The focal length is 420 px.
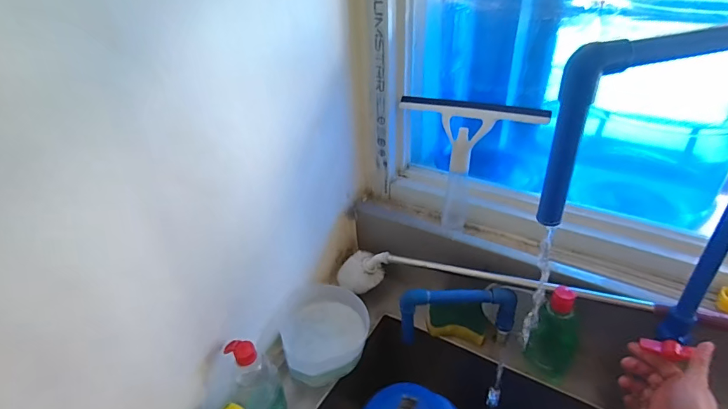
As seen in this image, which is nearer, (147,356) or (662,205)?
(147,356)

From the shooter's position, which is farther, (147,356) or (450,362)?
(450,362)

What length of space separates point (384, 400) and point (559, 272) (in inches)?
12.36

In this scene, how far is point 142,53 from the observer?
0.38 meters

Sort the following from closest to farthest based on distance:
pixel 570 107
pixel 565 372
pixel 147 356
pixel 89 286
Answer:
pixel 570 107 < pixel 89 286 < pixel 147 356 < pixel 565 372

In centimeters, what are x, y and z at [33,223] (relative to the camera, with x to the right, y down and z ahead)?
(-25.8, 1.5, 32.9)

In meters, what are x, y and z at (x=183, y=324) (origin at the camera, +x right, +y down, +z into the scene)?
(-0.215, 0.142, 0.500)

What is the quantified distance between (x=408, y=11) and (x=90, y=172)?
1.714ft

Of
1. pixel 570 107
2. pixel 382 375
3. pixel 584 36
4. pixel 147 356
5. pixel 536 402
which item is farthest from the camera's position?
pixel 382 375

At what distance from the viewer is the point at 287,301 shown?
676 mm

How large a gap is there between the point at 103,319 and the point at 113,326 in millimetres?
15

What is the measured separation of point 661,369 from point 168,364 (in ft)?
1.98

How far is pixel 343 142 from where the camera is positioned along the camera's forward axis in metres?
0.74

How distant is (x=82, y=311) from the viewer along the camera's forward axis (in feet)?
1.27

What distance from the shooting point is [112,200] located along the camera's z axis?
15.13 inches

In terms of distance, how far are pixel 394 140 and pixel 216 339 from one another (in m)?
0.45

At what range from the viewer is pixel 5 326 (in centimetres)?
32.6

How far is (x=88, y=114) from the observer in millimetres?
351

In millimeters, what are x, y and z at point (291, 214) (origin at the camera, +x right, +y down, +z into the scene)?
(-112, 15, 651)

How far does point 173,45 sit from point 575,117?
0.37m

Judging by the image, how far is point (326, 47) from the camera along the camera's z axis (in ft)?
2.06

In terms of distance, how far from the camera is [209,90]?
460 mm

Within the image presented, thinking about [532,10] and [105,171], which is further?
[532,10]
